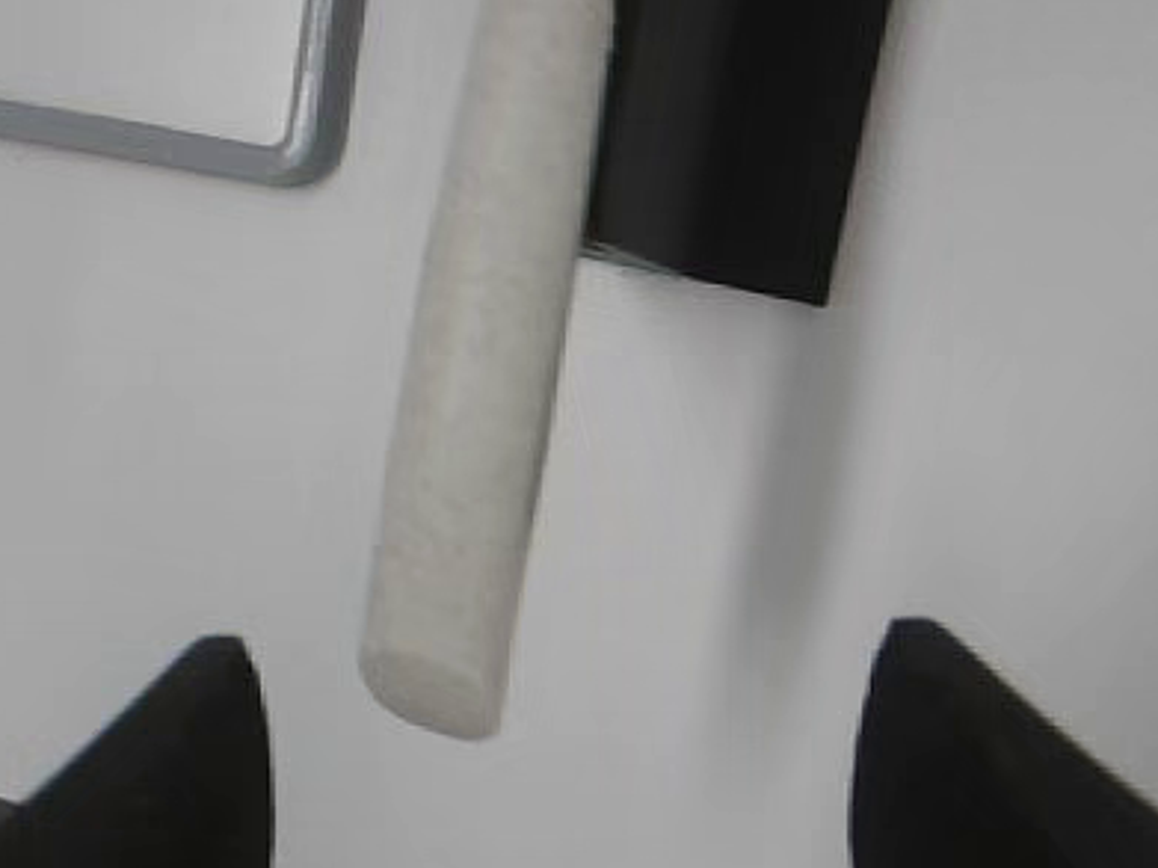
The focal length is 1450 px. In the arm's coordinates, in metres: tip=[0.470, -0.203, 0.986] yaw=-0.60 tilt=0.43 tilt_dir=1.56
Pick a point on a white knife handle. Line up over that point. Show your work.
White knife handle: at (504, 232)
Going straight down, the gripper lands at: (781, 492)
Gap right in the image ≈ -0.021 m
Gap up in the image ≈ 0.047 m
Image right, in the arm's axes = (cos(yaw), sin(yaw)) = (cos(-0.60), sin(-0.60)) = (0.825, -0.565)
Image up, in the arm's axes = (-sin(yaw), cos(yaw)) = (0.565, 0.825)
Move = gap right · image right + gap up · image up = -0.021 · (0.825, -0.565) + 0.047 · (0.565, 0.825) = (0.009, 0.051) m
Goal = tip + move = (0.470, -0.203) + (0.009, 0.051) = (0.479, -0.152) m
Distance to move = √(0.009² + 0.051²) = 0.052 m
Lined up before moving (within 0.02 m)? 0.052 ≥ 0.02, so no
